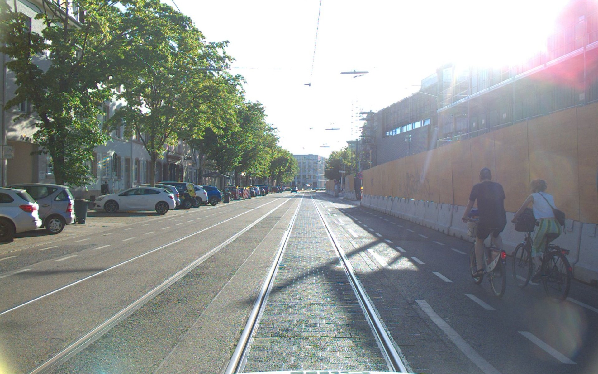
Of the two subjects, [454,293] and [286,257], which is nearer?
[454,293]

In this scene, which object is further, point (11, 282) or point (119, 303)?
point (11, 282)

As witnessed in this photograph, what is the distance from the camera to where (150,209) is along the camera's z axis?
28.3m

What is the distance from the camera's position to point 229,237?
15219mm

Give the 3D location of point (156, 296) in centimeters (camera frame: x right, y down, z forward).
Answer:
(-206, 150, 701)

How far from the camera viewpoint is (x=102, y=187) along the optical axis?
1364 inches

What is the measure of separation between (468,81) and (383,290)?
22321 mm

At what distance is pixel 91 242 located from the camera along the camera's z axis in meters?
14.5

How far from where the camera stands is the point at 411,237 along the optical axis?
15.8 meters

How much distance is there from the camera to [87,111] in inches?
804

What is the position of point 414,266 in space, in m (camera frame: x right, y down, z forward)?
(2.16, 1.54, 9.82)

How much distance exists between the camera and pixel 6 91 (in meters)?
23.4

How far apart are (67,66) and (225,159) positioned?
34.4 meters

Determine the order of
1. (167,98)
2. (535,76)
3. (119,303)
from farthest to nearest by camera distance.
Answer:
(167,98), (535,76), (119,303)

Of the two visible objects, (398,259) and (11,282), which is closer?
(11,282)

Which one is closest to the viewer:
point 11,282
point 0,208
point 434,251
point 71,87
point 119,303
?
point 119,303

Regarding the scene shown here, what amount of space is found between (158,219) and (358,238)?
13.0 metres

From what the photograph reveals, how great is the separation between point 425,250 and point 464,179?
4419mm

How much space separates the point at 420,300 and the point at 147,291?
393 centimetres

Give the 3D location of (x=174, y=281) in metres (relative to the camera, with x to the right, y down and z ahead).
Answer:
(-2.07, 1.49, 8.07)

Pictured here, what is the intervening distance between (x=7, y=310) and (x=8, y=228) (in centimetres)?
944

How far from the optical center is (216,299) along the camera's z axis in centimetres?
693

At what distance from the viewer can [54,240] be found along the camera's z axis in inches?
603
